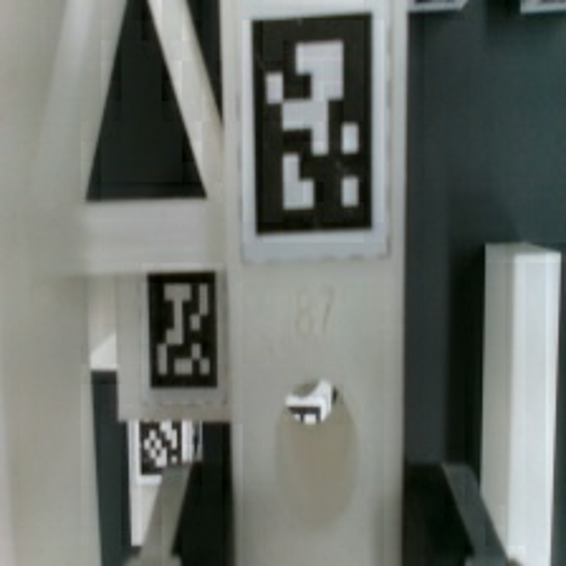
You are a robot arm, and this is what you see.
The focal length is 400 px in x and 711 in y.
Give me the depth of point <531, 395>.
185 mm
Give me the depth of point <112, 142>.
214 mm
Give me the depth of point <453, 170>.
208 mm
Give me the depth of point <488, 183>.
208 mm
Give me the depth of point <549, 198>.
208 mm
